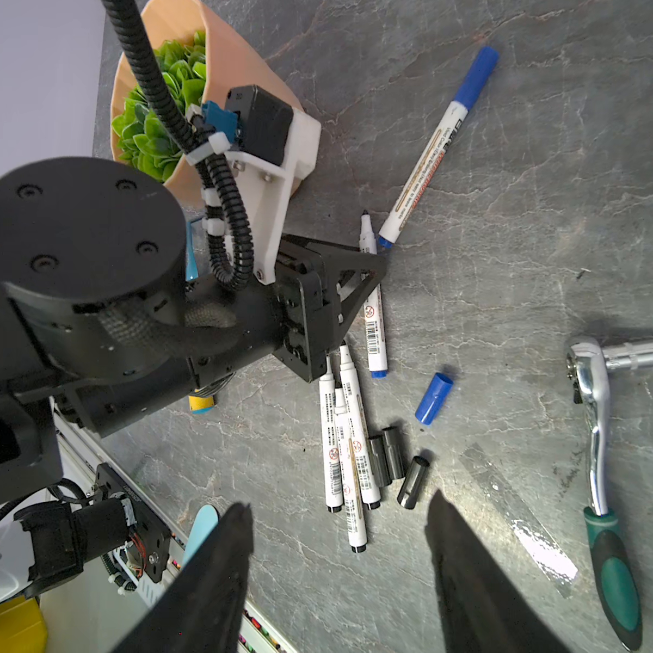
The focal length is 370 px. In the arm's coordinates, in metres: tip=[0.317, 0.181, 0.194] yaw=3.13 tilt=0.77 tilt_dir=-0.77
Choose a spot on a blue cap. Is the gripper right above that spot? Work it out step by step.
Blue cap: at (441, 384)
Going straight down, the gripper lands at: (495, 403)
Gap right in the picture ≈ -0.032 m
Gap up in the picture ≈ 0.011 m
Picture right, in the arm's axes = (cos(yaw), sin(yaw)) = (cos(3.13), sin(3.13)) = (-1.000, 0.012)
Picture up, in the arm's axes = (-sin(yaw), cos(yaw)) = (-0.012, -1.000)
Move = gap right · picture right + gap up · picture up = -0.032 · (-1.000, 0.012) + 0.011 · (-0.012, -1.000) = (0.032, -0.011) m
Goal = tip + move = (0.317, 0.181) + (0.032, -0.011) = (0.349, 0.170) m
Distance to move = √(0.032² + (-0.011)²) = 0.034 m
Lined up (within 0.02 m)? 0.034 ≥ 0.02, so no
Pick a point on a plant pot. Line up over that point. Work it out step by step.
Plant pot: at (234, 53)
Going straight down, the gripper lands at: (495, 403)
Gap right in the picture ≈ -0.141 m
Gap up in the picture ≈ 0.221 m
Picture right, in the arm's axes = (cos(yaw), sin(yaw)) = (cos(3.13), sin(3.13)) = (-1.000, 0.012)
Picture up, in the arm's axes = (-sin(yaw), cos(yaw)) = (-0.012, -1.000)
Move = gap right · picture right + gap up · picture up = -0.141 · (-1.000, 0.012) + 0.221 · (-0.012, -1.000) = (0.138, -0.223) m
Goal = tip + move = (0.317, 0.181) + (0.138, -0.223) = (0.455, -0.042) m
Distance to move = √(0.138² + (-0.223)²) = 0.262 m
Already lined up (within 0.02 m)? 0.262 ≥ 0.02, so no
